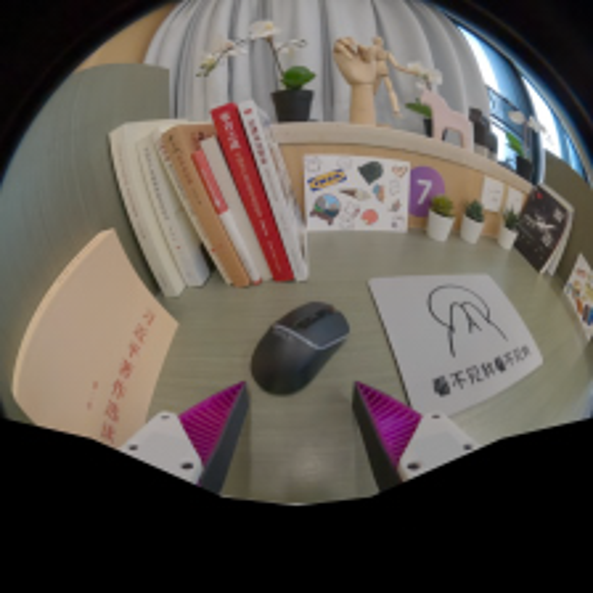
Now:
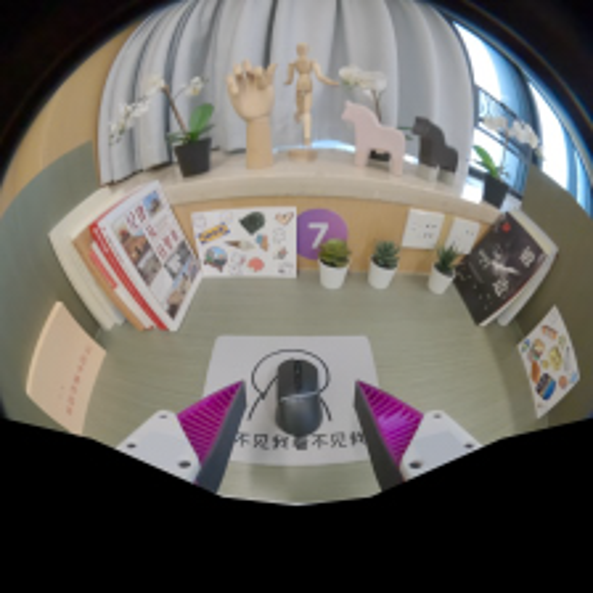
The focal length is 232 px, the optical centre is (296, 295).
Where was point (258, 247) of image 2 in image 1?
[374, 198]
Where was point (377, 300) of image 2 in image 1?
[476, 251]
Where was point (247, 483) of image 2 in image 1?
[480, 426]
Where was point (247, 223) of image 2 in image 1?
[366, 172]
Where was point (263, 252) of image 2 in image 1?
[378, 204]
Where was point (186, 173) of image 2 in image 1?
[285, 119]
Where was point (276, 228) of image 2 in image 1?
[392, 180]
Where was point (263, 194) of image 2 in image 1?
[382, 145]
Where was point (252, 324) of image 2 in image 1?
[396, 267]
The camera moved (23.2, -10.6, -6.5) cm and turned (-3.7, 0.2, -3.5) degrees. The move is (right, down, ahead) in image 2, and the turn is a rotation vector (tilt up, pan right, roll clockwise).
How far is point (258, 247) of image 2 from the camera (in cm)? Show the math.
Same point in image 1: (374, 198)
Lens distortion: too large to triangulate
Depth by eye: about 44.7 cm
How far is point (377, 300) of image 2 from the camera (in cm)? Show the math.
Same point in image 1: (476, 251)
Lens distortion: too large to triangulate
Depth by eye: about 43.9 cm
